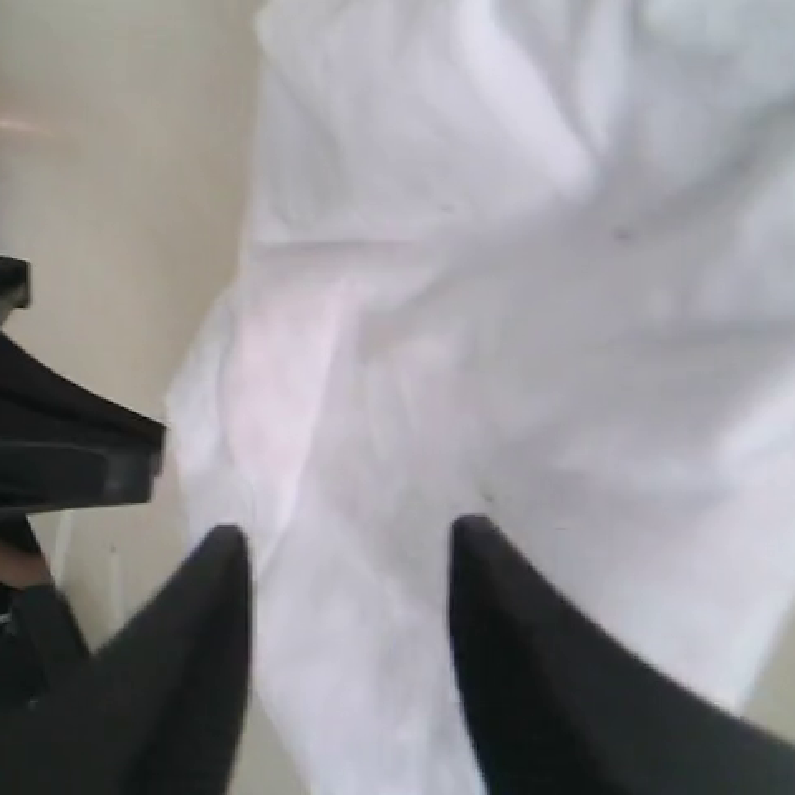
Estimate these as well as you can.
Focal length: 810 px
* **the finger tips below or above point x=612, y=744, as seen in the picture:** Above
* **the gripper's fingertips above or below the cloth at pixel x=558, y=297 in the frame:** Below
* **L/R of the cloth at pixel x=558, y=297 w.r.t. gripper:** Right
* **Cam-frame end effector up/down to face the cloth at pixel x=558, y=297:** Up
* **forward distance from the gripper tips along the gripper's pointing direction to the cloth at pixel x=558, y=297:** 0.109 meters
